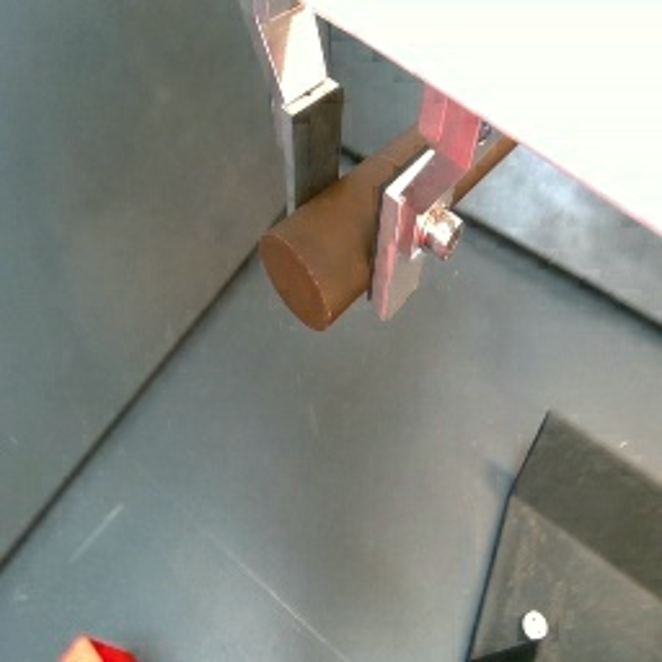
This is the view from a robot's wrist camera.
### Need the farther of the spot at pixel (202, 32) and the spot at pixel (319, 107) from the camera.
spot at pixel (202, 32)

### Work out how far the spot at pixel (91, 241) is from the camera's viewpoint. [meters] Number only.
0.225

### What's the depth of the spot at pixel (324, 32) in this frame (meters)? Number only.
0.349

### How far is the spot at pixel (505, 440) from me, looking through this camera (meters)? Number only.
0.247

